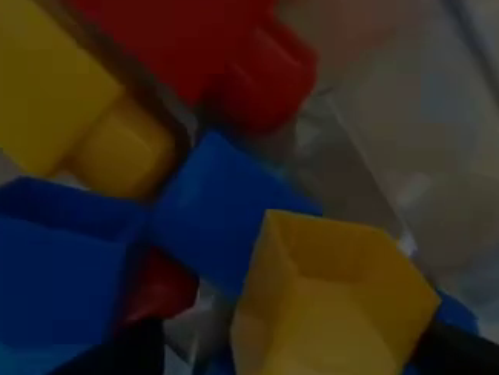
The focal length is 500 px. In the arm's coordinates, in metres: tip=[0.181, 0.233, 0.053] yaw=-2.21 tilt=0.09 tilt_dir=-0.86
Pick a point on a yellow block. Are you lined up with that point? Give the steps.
Yellow block: pixel (338, 303)
Where the gripper would land: (298, 343)
Gap right in the picture ≈ 0.006 m
Gap up in the picture ≈ 0.013 m
Picture right, in the arm's axes = (cos(yaw), sin(yaw)) = (cos(-2.21), sin(-2.21)) = (-0.597, -0.803)
Picture up, in the arm's axes = (-sin(yaw), cos(yaw)) = (0.803, -0.597)
Move = gap right × picture right + gap up × picture up = 0.006 × (-0.597, -0.803) + 0.013 × (0.803, -0.597) = (0.007, -0.013) m
New position = tip + move = (0.181, 0.233) + (0.007, -0.013) = (0.188, 0.220) m
Distance to move = √(0.007² + (-0.013)²) = 0.015 m
Lined up (within 0.02 m)? 0.015 < 0.02, so yes
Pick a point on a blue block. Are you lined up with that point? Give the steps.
Blue block: pixel (223, 191)
Where the gripper would land: (298, 343)
Gap right in the picture ≈ -0.016 m
Gap up in the picture ≈ 0.032 m
Picture right, in the arm's axes = (cos(yaw), sin(yaw)) = (cos(-2.21), sin(-2.21)) = (-0.597, -0.803)
Picture up, in the arm's axes = (-sin(yaw), cos(yaw)) = (0.803, -0.597)
Move = gap right × picture right + gap up × picture up = -0.016 × (-0.597, -0.803) + 0.032 × (0.803, -0.597) = (0.035, -0.006) m
New position = tip + move = (0.181, 0.233) + (0.035, -0.006) = (0.216, 0.227) m
Distance to move = √(0.035² + (-0.006)²) = 0.036 m
Lined up (within 0.02 m)? 0.036 ≥ 0.02, so no
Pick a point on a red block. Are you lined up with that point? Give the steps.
Red block: pixel (195, 26)
Where the gripper would land: (298, 343)
Gap right in the picture ≈ -0.022 m
Gap up in the picture ≈ 0.067 m
Picture right, in the arm's axes = (cos(yaw), sin(yaw)) = (cos(-2.21), sin(-2.21)) = (-0.597, -0.803)
Picture up, in the arm's axes = (-sin(yaw), cos(yaw)) = (0.803, -0.597)
Move = gap right × picture right + gap up × picture up = -0.022 × (-0.597, -0.803) + 0.067 × (0.803, -0.597) = (0.067, -0.022) m
New position = tip + move = (0.181, 0.233) + (0.067, -0.022) = (0.248, 0.211) m
Distance to move = √(0.067² + (-0.022)²) = 0.071 m
Lined up (within 0.02 m)? 0.071 ≥ 0.02, so no
